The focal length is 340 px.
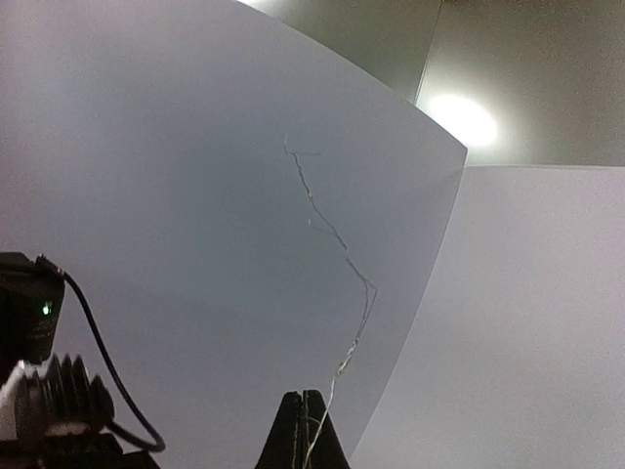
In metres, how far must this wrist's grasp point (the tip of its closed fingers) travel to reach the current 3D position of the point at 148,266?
0.442

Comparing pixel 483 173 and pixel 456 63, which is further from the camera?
pixel 456 63

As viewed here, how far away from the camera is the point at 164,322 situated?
0.486 m

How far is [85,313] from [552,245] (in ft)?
2.549

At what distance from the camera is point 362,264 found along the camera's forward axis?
624 millimetres

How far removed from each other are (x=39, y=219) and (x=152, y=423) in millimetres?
391

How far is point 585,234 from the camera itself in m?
0.426

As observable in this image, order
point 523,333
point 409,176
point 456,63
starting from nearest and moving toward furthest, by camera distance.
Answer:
point 523,333
point 409,176
point 456,63

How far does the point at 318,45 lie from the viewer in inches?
20.77

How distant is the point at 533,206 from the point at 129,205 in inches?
27.31

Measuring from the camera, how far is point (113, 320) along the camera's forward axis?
0.452 meters

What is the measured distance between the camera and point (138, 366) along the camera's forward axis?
0.474m

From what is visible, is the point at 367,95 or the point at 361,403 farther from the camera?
the point at 361,403

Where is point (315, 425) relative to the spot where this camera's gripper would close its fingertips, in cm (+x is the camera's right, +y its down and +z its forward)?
(0.3, -0.6, -2.1)

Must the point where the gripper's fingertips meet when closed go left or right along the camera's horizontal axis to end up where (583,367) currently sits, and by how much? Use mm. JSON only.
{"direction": "right", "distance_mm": 422}

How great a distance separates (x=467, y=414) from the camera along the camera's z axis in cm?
50.6

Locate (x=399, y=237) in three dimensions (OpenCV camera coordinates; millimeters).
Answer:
(188, 6, 654)

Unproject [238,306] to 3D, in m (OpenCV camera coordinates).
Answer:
(-0.110, 0.116, 0.534)

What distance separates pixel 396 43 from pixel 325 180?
792 mm

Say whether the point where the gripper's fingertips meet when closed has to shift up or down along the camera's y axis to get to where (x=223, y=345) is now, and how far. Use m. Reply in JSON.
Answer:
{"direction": "down", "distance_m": 0.132}

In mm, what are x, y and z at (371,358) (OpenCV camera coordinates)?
(139, 259, 669)

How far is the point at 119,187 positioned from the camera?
17.13 inches

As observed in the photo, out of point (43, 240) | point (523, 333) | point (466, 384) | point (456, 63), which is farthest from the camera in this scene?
point (456, 63)

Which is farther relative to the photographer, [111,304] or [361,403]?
[361,403]

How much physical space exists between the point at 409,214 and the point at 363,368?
13.22 inches

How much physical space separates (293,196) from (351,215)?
0.116m

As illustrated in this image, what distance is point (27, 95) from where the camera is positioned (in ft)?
1.147
